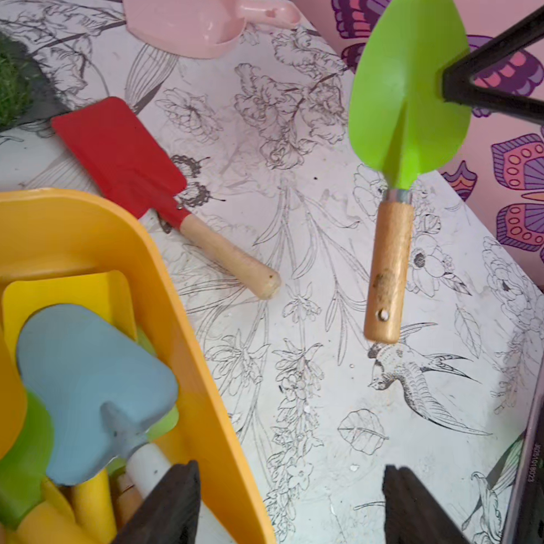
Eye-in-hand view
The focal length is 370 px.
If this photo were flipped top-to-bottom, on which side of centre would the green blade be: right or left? left
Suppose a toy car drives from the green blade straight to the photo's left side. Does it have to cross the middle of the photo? no
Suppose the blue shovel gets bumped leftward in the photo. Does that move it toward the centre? no
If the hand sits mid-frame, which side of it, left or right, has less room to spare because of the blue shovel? left
